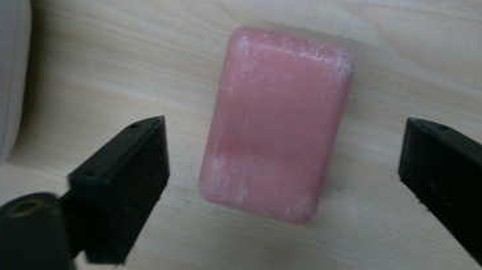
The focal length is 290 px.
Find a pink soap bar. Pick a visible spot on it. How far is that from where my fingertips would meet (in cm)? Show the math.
Where the fingertips would meet: pixel (280, 129), depth ≈ 11.2 cm
Pink soap bar: pixel (286, 73), depth ≈ 11.2 cm
Forward = object depth − fingertip depth = 11.2 − 11.2 = 0.0 cm
Right of the fingertips ≈ 0.2 cm
Down from the fingertips ≈ -2.2 cm
Total distance = √(forward² + right² + down²) = √(0.0² + 0.2² + (-2.2)²) = 2.2 cm
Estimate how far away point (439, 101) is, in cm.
13.5
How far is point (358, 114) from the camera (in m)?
0.140
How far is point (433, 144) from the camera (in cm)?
8.1
